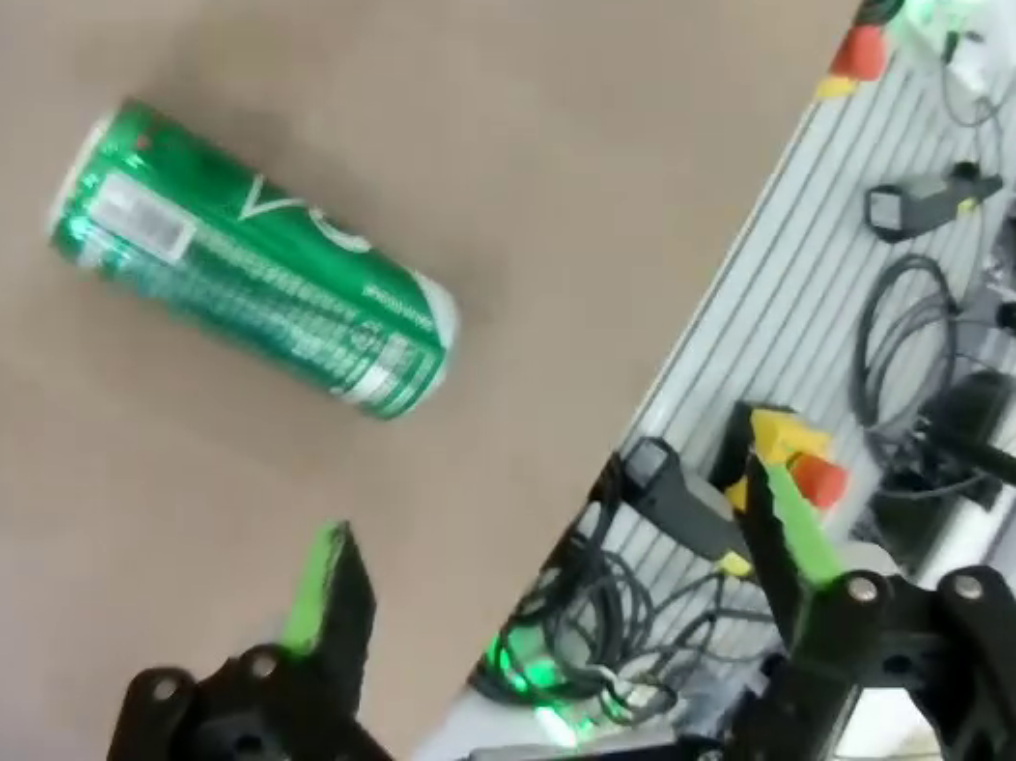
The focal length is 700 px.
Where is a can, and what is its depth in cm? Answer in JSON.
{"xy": [157, 211], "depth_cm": 17.5}
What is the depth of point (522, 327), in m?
0.296
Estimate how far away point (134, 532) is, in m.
0.242
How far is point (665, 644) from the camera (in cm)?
56.3
